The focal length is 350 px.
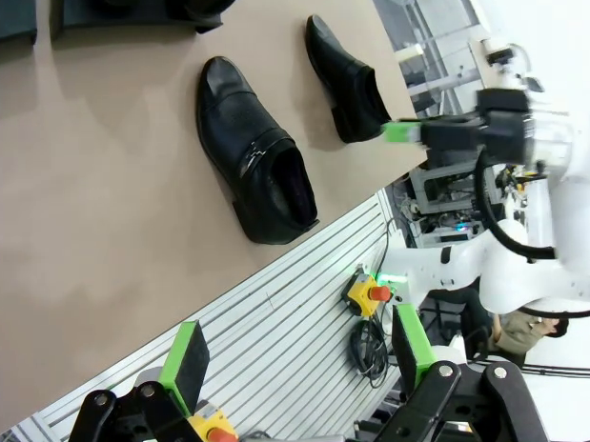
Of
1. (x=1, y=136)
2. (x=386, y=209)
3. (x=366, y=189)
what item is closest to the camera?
(x=1, y=136)

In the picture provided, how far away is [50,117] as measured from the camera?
304 mm

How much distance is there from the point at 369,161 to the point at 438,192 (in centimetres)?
233.3

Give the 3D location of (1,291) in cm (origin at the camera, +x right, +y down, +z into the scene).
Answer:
(-29.5, 7.1, 25.4)

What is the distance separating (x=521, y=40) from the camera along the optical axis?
2.879 meters

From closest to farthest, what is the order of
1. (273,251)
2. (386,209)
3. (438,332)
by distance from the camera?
(273,251) < (386,209) < (438,332)

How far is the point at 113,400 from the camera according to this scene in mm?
90

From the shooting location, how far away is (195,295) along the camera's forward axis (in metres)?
0.419

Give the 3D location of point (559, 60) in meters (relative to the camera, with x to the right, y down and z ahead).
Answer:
(2.910, -1.779, 2.727)

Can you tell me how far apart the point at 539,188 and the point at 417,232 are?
3.880ft

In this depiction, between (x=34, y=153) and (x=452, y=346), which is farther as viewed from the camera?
(x=452, y=346)

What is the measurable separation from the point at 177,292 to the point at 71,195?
172 mm

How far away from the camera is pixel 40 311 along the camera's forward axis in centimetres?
28.3

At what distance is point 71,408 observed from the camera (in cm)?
38.7

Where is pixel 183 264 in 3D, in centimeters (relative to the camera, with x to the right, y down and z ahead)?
(-13.7, 5.3, 41.1)

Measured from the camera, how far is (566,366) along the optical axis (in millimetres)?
2114

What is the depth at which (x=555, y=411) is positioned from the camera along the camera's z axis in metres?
1.862

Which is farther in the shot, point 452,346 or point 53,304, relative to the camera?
point 452,346

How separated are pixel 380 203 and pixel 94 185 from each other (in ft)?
2.640

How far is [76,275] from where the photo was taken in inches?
12.49

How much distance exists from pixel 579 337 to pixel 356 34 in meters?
3.208

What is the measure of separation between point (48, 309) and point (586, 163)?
59.8 cm

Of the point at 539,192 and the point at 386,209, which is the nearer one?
the point at 386,209
